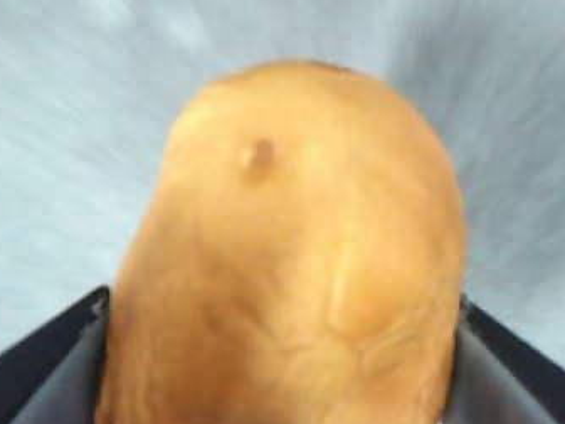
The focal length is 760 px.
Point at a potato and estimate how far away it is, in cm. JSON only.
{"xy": [283, 312], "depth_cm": 9.2}
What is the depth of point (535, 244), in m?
0.20
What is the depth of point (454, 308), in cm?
10.8
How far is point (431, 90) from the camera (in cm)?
20.4
